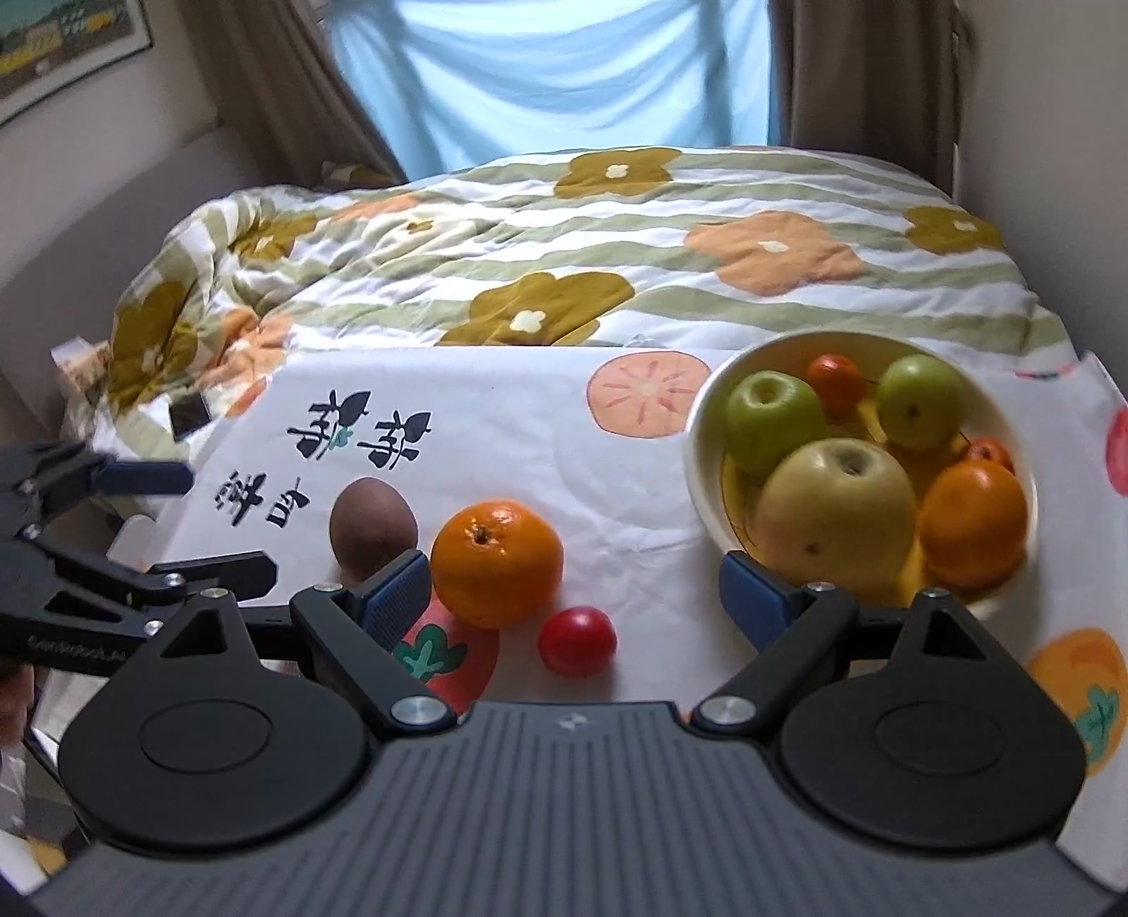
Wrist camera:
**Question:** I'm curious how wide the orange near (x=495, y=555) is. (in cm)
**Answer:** 5.7 cm.

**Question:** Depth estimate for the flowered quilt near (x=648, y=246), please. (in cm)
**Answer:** 81.1 cm.

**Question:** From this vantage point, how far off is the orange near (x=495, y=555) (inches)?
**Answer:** 8.4 in.

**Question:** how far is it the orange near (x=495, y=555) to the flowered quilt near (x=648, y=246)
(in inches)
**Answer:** 28.0 in.

